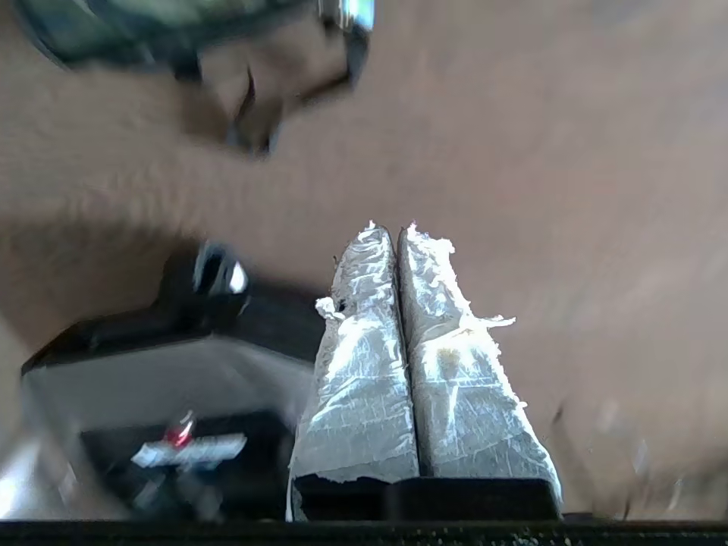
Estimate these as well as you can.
Of the two, the point at <85, 337> and the point at <246, 266>, the one nearest the camera is the point at <85, 337>.
In this image, the depth of the point at <710, 108> is roughly 51 cm.
The estimated distance from the point at <276, 337> to the point at <726, 115> is 52 cm.
Of the point at <212, 85> and the point at <276, 337>, the one farther from the camera is the point at <212, 85>.
The segment joining the point at <710, 108> and the point at <212, 85> has a length of 54 cm.
